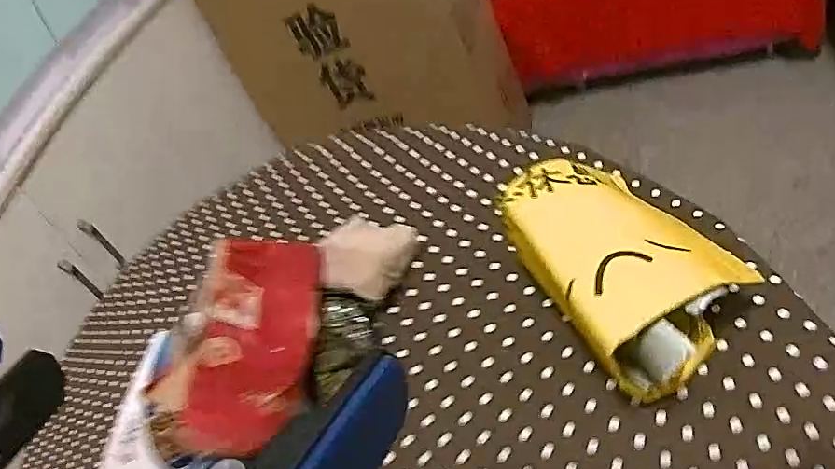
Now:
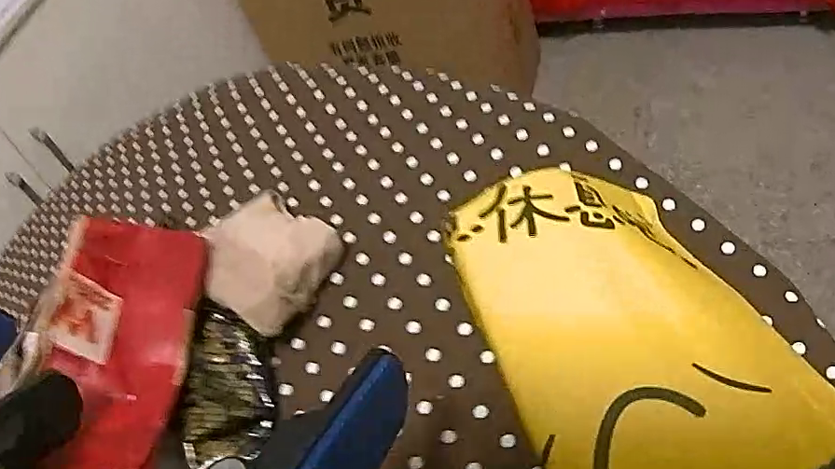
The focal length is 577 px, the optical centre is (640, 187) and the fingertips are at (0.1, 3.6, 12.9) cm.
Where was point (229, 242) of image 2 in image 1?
[336, 247]
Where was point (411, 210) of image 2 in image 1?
[464, 213]
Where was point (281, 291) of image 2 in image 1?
[383, 270]
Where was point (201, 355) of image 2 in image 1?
[325, 319]
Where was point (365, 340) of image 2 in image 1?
[444, 298]
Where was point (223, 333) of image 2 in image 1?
[339, 305]
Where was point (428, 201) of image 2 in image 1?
[475, 207]
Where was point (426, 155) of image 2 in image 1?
[468, 178]
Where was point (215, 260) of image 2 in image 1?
[326, 260]
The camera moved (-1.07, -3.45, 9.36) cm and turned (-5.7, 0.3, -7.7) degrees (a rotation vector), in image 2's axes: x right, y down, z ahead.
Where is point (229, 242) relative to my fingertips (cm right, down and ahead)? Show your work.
Same point in image 1: (336, 247)
Lens distortion: too large to triangulate
Estimated depth ≈ 15.9 cm
Right of the camera ≈ -14.0 cm
Down from the camera ≈ 1.9 cm
Offset = (right, down, depth) - fingertips = (-14.0, 1.9, 15.9) - (0.1, 3.6, 12.9) = (-14.1, -1.7, 3.0) cm
Between the fingers? no
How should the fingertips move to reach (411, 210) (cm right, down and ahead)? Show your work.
Same point in image 1: (464, 213)
Lens distortion: small
With the camera's turn undone = (464, 213) rotated by (5.7, -0.3, 7.7) degrees = (462, 132)
Disparity in y = 132 - 210 = -78 px
Pixels from centre = 132 - 187 = -55 px
Depth = (focal length * move down - pixels from centre * move ahead) / disparity = (577 * (-3.45) - (-55) * 9.36) / (-78) = (-1990.65 - (-514.8)) / (-78) = -1475.85 / (-78) = 18.9 cm
Right of the camera ≈ -8.0 cm
Down from the camera ≈ 0.8 cm
Offset = (right, down, depth) - fingertips = (-8.0, 0.8, 18.9) - (0.1, 3.6, 12.9) = (-8.1, -2.8, 6.0) cm
Between the fingers? no
